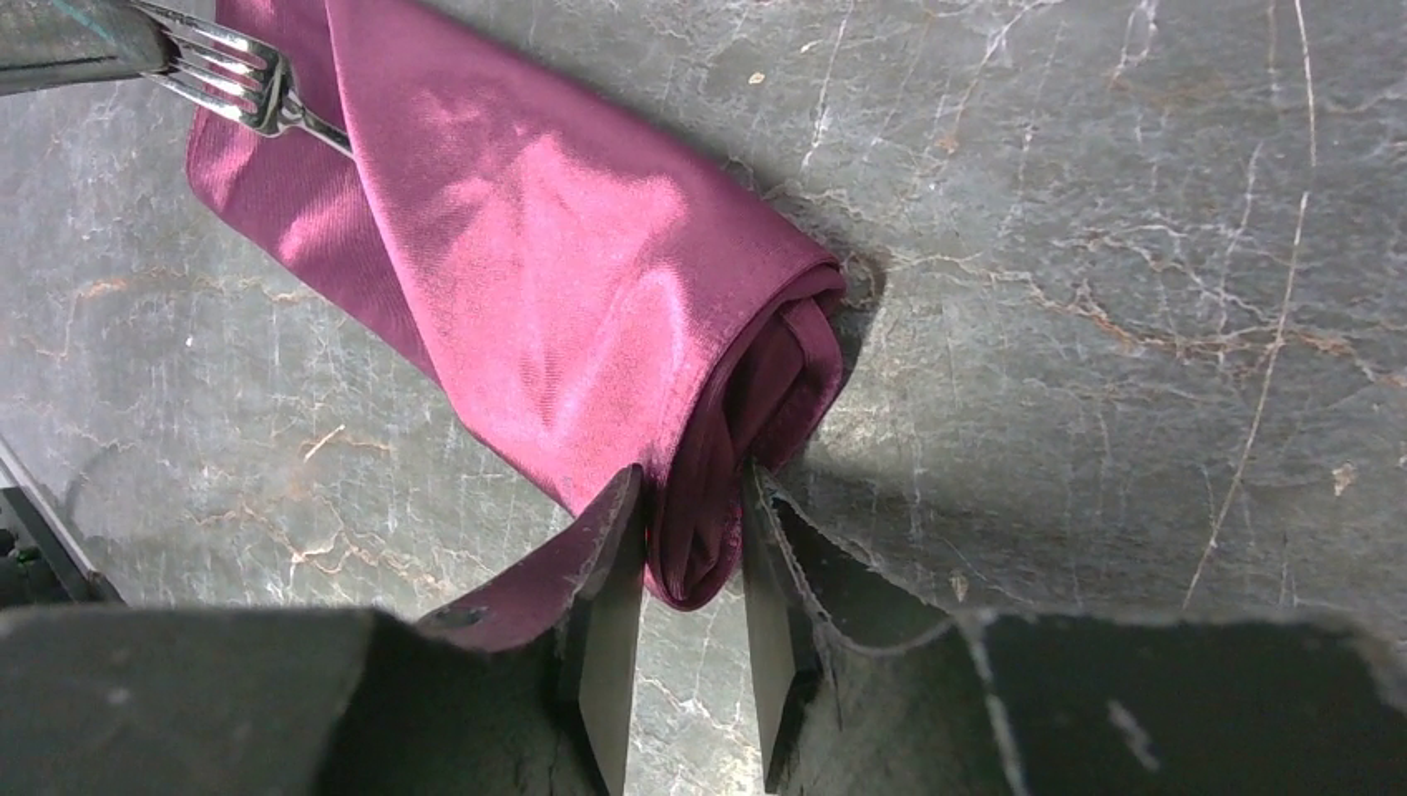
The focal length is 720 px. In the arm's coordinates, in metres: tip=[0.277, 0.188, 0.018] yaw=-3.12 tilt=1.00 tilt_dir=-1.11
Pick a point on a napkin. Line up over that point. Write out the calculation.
Napkin: at (603, 297)
Where the gripper would land: (722, 475)
Gap right in the image: about -0.017 m
Gap up in the image: about 0.038 m
Image right, in the arm's axes = (cos(yaw), sin(yaw)) = (cos(-3.12), sin(-3.12)) = (-1.000, -0.022)
Image up, in the arm's axes = (-sin(yaw), cos(yaw)) = (0.022, -1.000)
Move = gap right * image right + gap up * image up = -0.017 * (-1.000, -0.022) + 0.038 * (0.022, -1.000) = (0.018, -0.038) m
Goal = tip + move = (0.277, 0.188) + (0.018, -0.038) = (0.295, 0.150) m
Distance to move = sqrt(0.018^2 + (-0.038)^2) = 0.042 m
Lined up to begin with (within 0.02 m)? 0.042 >= 0.02, so no
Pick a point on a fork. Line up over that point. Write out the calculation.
Fork: at (246, 92)
Where the gripper would land: (722, 475)
Gap right in the image: about -0.159 m
Gap up in the image: about 0.112 m
Image right, in the arm's axes = (cos(yaw), sin(yaw)) = (cos(-3.12), sin(-3.12)) = (-1.000, -0.022)
Image up, in the arm's axes = (-sin(yaw), cos(yaw)) = (0.022, -1.000)
Move = gap right * image right + gap up * image up = -0.159 * (-1.000, -0.022) + 0.112 * (0.022, -1.000) = (0.161, -0.109) m
Goal = tip + move = (0.277, 0.188) + (0.161, -0.109) = (0.438, 0.079) m
Distance to move = sqrt(0.161^2 + (-0.109)^2) = 0.194 m
Lined up to begin with (within 0.02 m)? 0.194 >= 0.02, so no
